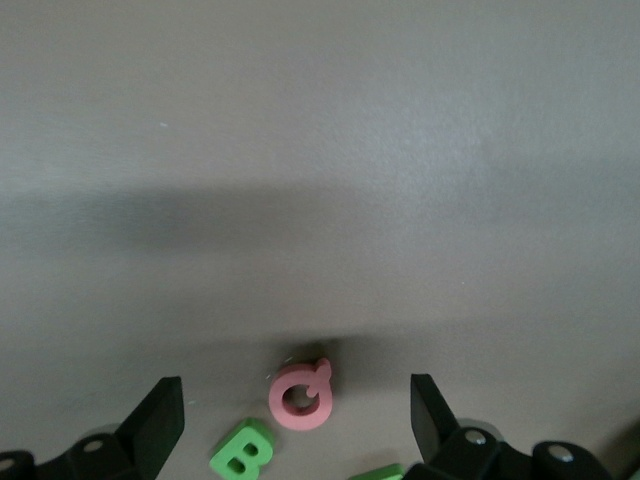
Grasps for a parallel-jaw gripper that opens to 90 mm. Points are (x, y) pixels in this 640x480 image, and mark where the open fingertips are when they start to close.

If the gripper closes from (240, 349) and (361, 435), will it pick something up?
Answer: Yes

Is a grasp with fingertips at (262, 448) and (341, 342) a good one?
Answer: No

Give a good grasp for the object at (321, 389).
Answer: [[249, 388], [352, 394]]

